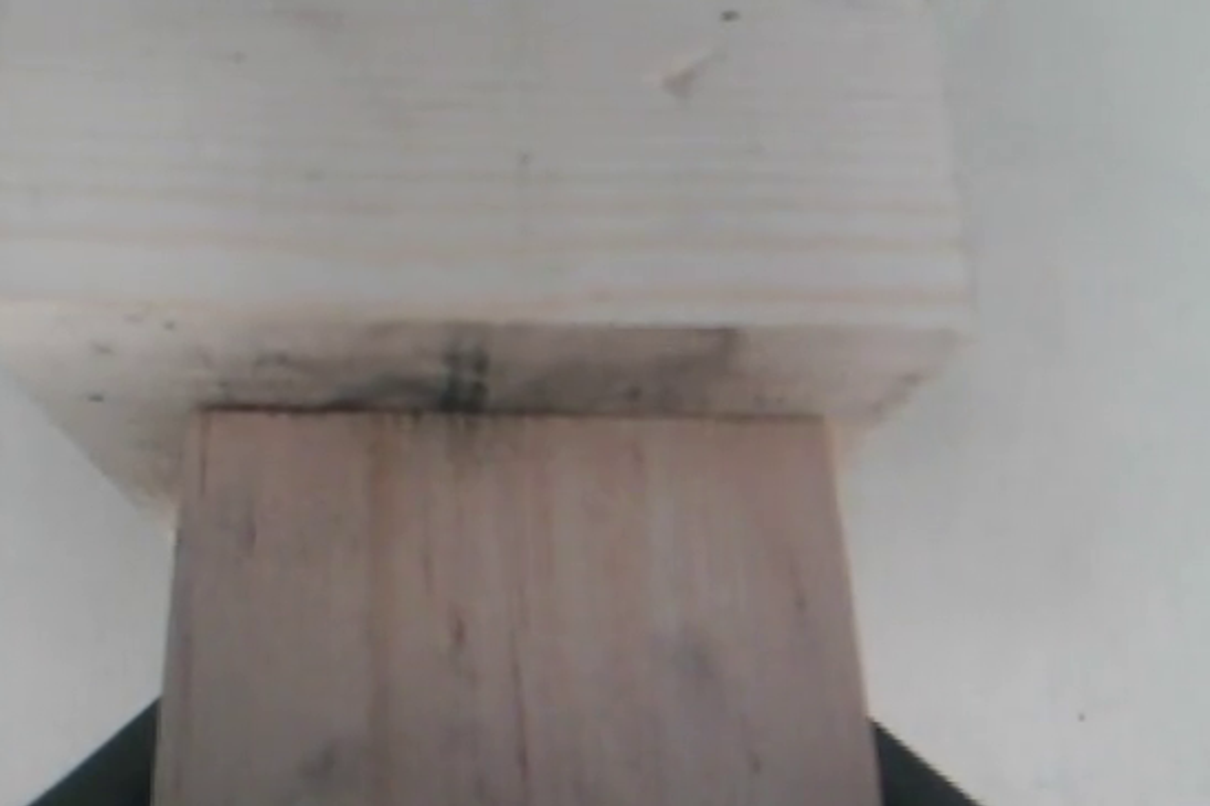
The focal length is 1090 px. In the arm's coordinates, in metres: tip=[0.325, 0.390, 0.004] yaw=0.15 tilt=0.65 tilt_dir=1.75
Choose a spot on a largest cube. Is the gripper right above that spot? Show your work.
Largest cube: pixel (462, 179)
Spot straight below the gripper: (495, 758)
Error right in the picture: about -0.003 m
Error up in the picture: about 0.042 m
Picture right, in the arm's axes = (cos(yaw), sin(yaw)) = (cos(0.15), sin(0.15)) = (0.989, 0.149)
Picture up, in the arm's axes = (-sin(yaw), cos(yaw)) = (-0.149, 0.989)
Move = error right * picture right + error up * picture up = -0.003 * (0.989, 0.149) + 0.042 * (-0.149, 0.989) = (-0.009, 0.041) m
Goal = tip + move = (0.325, 0.390) + (-0.009, 0.041) = (0.316, 0.431) m
Distance to move = sqrt((-0.009)^2 + 0.041^2) = 0.042 m
Lined up (within 0.02 m)? 0.042 >= 0.02, so no
